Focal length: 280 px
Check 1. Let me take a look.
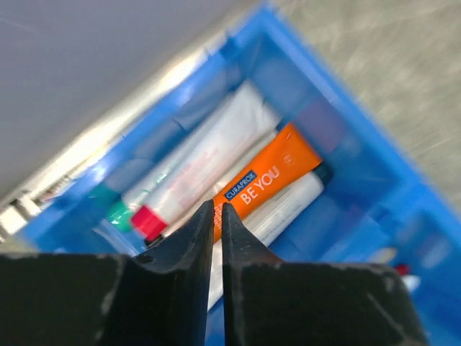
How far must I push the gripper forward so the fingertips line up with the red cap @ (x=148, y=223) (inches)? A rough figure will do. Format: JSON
{"result_in": 1}
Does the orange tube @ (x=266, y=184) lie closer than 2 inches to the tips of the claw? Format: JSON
{"result": false}
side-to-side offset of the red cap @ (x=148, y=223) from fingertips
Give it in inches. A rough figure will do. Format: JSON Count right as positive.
{"right_in": -2}
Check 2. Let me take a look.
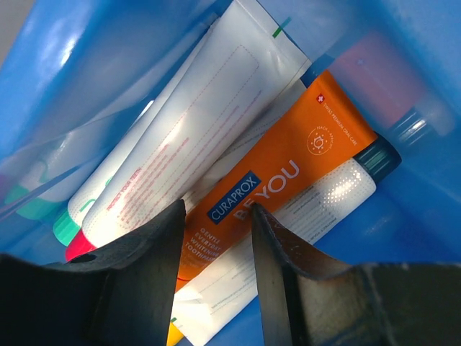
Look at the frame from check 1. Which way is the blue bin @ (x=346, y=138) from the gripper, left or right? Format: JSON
{"result": "right"}
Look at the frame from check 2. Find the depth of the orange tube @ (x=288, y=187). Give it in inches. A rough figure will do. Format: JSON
{"result_in": 6}
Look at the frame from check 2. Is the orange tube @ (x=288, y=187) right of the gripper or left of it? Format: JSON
{"result": "right"}
